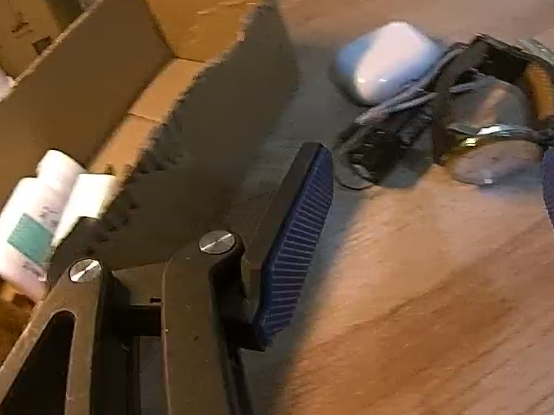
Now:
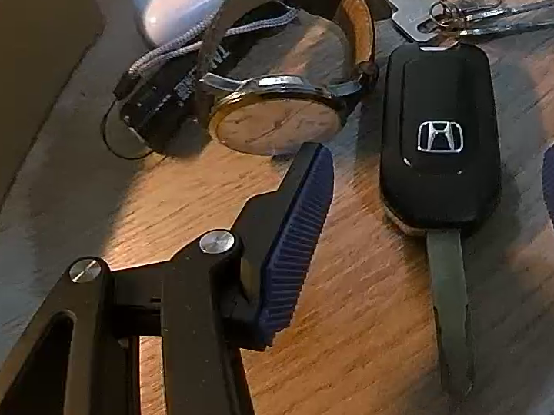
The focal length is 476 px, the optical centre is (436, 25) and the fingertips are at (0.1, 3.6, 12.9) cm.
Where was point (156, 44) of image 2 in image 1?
[373, 101]
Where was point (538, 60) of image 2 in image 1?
out of view
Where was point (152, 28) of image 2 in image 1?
[364, 88]
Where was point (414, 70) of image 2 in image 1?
out of view
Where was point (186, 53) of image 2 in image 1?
[406, 108]
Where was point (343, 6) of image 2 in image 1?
[526, 74]
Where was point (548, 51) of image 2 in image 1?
out of view
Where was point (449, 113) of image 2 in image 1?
out of view
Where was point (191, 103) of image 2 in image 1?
[411, 146]
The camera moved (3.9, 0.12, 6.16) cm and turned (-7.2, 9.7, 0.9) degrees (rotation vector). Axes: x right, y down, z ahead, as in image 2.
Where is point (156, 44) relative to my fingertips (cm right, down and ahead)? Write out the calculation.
In image 1: (373, 101)
Lens distortion: too large to triangulate
Depth: about 17.0 cm
Right of the camera: about -11.4 cm
Down from the camera: about 0.8 cm
From the fingertips = (right, down, depth) - fingertips = (-11.4, 0.8, 17.0) - (0.1, 3.6, 12.9) = (-11.5, -2.8, 4.1) cm
Between the fingers? no
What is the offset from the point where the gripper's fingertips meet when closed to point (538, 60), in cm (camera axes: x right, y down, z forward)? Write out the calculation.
In image 1: out of view, so can't triangulate
Depth: about 17.6 cm
Right of the camera = (x - centre x) * depth / focal length = (538 - 436) * 17.6 / 476 = 3.8 cm
Down from the camera = (y - centre y) * depth / focal length = (60 - 25) * 17.6 / 476 = 1.3 cm
From the fingertips = (right, down, depth) - fingertips = (3.8, 1.3, 17.6) - (0.1, 3.6, 12.9) = (3.7, -2.3, 4.7) cm
Between the fingers? no
